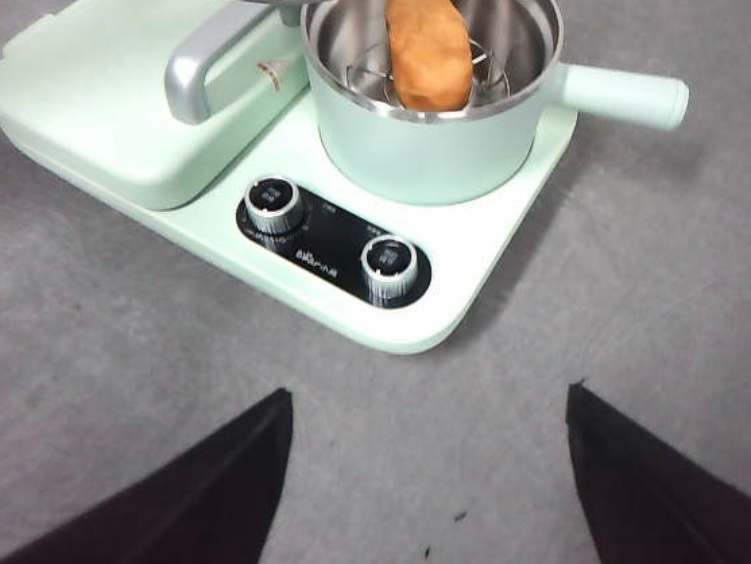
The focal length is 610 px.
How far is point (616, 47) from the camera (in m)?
0.566
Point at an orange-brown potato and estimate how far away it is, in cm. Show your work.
Position in the image: (430, 49)
Opposite edges: (390, 52), (469, 44)
Apparent size = sqrt((469 - 390)^2 + (52 - 44)^2) = 79 px
Actual size ≈ 4.7 cm
Depth = focal length * actual size / apparent size = 610 * 4.7 / 79 = 36.3 cm
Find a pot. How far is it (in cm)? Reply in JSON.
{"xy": [432, 142], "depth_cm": 34.5}
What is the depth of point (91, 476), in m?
0.357
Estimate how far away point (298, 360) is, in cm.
39.9
